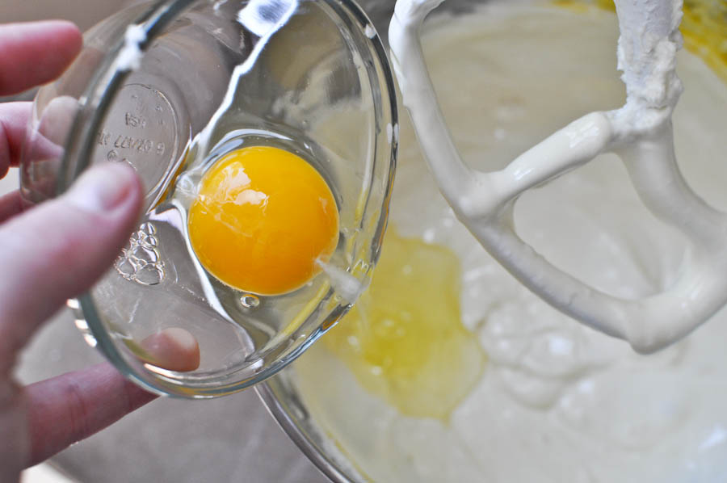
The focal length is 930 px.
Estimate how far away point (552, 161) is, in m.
0.233
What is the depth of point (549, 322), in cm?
32.5
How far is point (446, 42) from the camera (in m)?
0.327
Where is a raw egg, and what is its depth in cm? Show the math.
Pixel: (263, 220)
Edge pixels: (200, 183), (328, 258)
Size in pixels = √((328 − 200)² + (258 − 183)²) = 148 px
Real size ≈ 3.8 cm
Distance = focal length × real size ÷ size in pixels = 930 × 3.8 ÷ 148 = 23.9 cm
